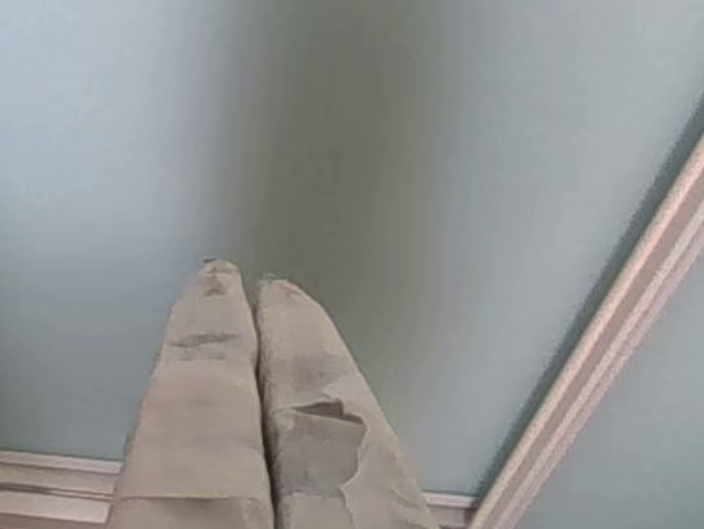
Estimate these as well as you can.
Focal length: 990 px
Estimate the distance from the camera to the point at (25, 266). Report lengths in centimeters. around 57.6 cm
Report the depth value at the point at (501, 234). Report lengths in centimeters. around 56.4 cm
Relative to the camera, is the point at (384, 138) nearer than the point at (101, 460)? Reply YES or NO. YES
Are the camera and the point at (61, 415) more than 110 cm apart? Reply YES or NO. NO
